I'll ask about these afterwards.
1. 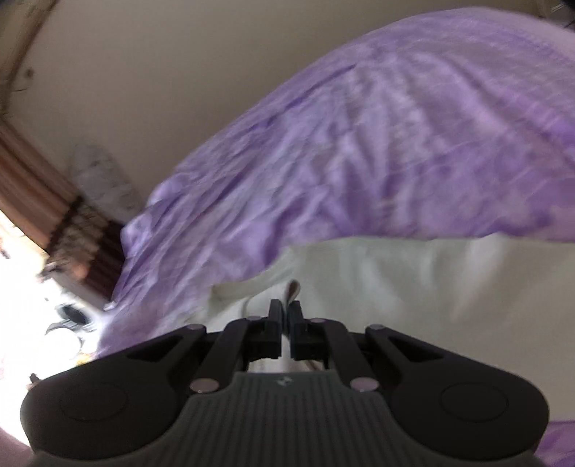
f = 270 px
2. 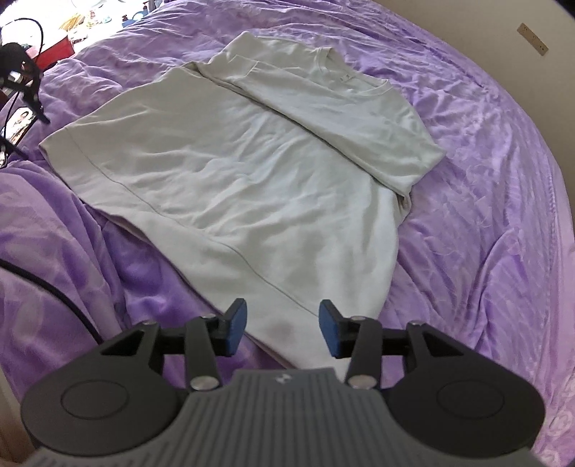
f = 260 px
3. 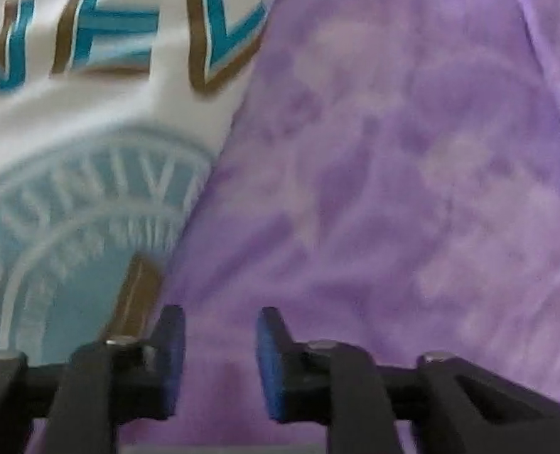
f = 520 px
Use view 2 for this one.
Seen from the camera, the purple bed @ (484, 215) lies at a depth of 0.44 meters.
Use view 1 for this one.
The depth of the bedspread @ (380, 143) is 0.40 meters.
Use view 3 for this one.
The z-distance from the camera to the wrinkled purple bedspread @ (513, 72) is 0.29 meters.
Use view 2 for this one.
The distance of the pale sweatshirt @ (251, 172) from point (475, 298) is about 0.42 meters.
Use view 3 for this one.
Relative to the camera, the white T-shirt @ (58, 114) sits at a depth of 0.22 meters.
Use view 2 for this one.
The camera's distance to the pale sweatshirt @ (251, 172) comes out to 0.35 meters.
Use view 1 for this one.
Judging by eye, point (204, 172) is 0.85 meters from the camera.
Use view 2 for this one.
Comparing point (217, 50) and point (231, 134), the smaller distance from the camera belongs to point (231, 134).
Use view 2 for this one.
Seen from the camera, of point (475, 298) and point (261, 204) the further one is point (475, 298).
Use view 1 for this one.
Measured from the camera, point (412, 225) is 0.30 meters away.
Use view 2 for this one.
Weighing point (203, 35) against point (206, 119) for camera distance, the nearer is point (206, 119).
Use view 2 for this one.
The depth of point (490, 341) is 0.33 meters.
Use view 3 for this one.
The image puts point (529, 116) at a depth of 0.28 meters.
